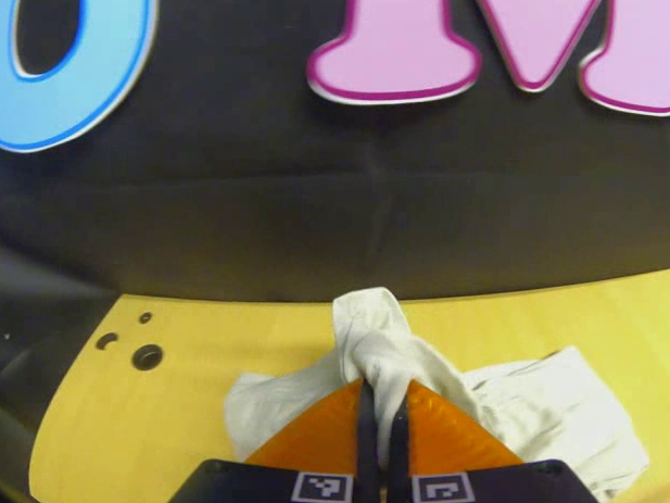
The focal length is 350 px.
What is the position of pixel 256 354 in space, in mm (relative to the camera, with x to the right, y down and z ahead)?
(-101, 147, 413)

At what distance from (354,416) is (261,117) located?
0.215 m

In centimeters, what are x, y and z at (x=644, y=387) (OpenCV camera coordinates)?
(34.5, 19.2, 25.2)

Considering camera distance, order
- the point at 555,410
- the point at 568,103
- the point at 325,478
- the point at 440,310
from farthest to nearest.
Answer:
the point at 440,310 → the point at 555,410 → the point at 568,103 → the point at 325,478

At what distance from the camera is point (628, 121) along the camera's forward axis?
0.635 feet

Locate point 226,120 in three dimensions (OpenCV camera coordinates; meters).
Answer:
(-0.082, -0.105, 0.227)

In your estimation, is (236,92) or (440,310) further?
(440,310)

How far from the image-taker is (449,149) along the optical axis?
0.776 ft

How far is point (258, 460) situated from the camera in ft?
0.278

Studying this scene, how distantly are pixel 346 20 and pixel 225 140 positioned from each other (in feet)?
0.429

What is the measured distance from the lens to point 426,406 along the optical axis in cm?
11.3

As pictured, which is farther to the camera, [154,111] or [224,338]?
[224,338]

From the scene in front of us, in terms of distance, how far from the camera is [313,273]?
1.233 feet

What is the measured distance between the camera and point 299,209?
0.294 m

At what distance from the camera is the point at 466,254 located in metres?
0.340

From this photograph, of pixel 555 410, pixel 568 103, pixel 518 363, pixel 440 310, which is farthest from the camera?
pixel 440 310

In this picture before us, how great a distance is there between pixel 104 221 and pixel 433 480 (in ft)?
1.262

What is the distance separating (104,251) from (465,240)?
1.366ft

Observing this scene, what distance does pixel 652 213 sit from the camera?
275mm

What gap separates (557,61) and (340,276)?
313 mm

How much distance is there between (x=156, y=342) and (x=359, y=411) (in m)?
0.434

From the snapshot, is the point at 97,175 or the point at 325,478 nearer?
the point at 325,478

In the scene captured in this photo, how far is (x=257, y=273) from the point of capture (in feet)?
1.261
